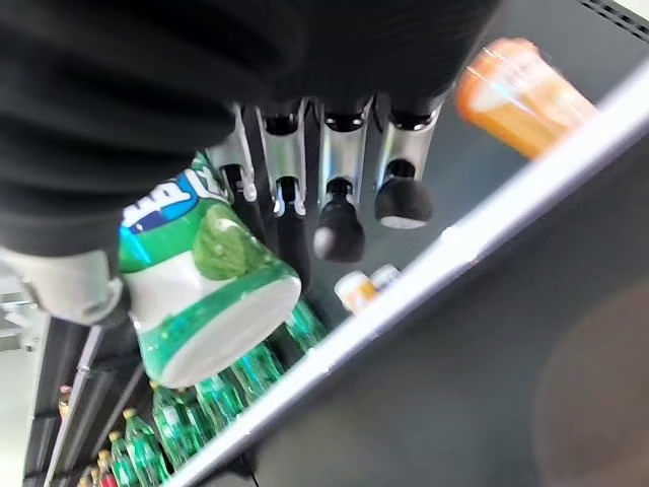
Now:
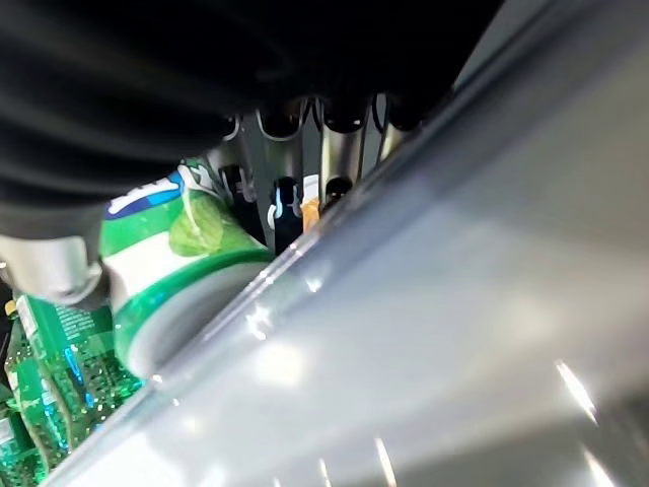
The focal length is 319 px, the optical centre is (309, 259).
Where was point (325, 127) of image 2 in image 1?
on the gripper
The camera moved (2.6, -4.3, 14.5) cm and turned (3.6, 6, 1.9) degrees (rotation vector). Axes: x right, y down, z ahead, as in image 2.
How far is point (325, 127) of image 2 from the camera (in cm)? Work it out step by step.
Match in image 1: it moves with the camera, so can't triangulate
Depth: about 10.9 cm
